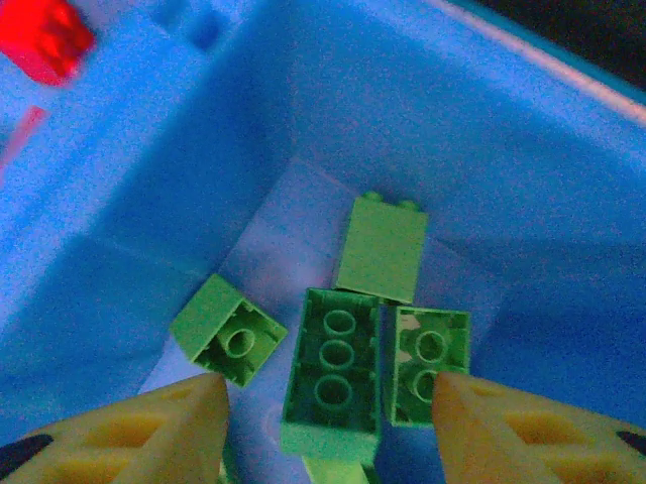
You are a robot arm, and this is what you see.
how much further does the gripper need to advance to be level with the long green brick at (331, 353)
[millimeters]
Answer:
46 millimetres
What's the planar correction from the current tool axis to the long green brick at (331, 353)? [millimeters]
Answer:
right 1 millimetre and down 29 millimetres
